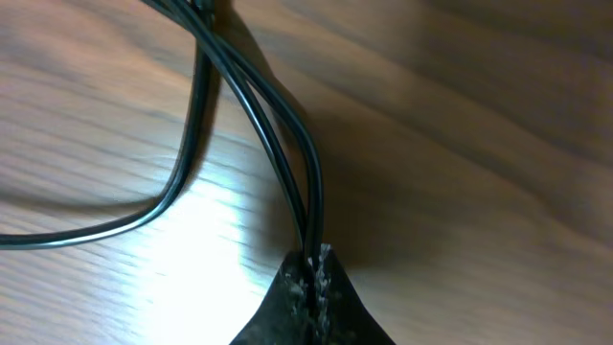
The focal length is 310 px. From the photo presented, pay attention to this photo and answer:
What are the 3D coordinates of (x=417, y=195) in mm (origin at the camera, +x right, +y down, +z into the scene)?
(34, 7, 92)

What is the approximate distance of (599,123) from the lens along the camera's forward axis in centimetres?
8.7

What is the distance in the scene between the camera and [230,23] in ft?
0.28

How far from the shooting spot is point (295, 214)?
90mm

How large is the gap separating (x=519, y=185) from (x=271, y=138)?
0.07 metres

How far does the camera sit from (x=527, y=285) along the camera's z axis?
9.7 centimetres

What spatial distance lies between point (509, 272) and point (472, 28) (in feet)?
0.24

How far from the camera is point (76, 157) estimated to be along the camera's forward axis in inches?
3.67

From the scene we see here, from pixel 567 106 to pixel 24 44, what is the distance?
0.15 m

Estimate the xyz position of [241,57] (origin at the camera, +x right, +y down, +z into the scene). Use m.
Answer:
(-0.016, -0.030, 0.082)

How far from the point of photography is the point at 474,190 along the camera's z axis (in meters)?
0.09

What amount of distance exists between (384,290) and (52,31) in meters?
0.12

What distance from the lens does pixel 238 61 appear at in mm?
82

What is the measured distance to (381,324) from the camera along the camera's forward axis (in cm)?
10.1

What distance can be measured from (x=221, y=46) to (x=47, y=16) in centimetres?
5.1

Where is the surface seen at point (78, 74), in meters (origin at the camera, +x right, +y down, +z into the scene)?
(-0.065, -0.028, 0.088)

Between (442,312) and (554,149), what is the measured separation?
0.196 feet

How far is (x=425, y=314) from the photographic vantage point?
0.10 meters
